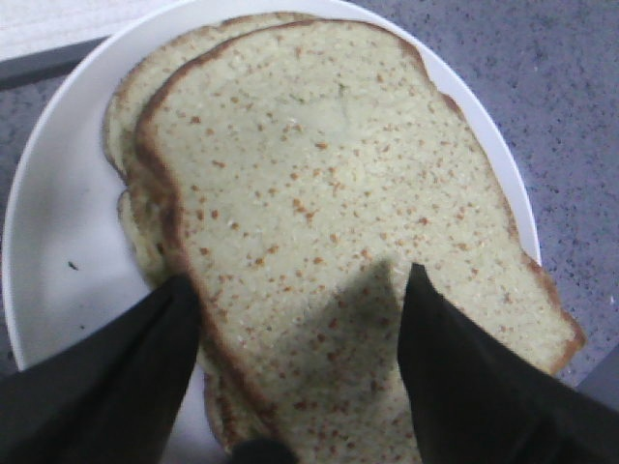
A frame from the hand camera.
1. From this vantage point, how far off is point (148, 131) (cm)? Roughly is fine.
about 12 cm
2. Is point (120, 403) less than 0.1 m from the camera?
yes
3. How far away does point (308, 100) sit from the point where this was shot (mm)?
about 137 mm
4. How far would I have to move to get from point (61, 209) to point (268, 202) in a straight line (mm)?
about 56 mm
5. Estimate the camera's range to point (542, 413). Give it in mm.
about 68 mm
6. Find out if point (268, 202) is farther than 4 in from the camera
yes
